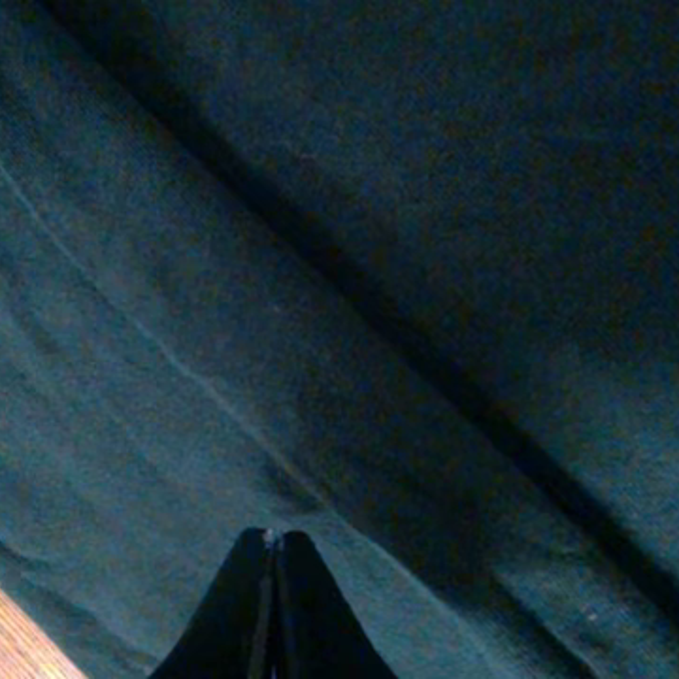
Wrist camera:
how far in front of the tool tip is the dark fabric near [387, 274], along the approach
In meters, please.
0.017 meters.
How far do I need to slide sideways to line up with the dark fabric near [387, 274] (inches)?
Right by 0.7 inches.
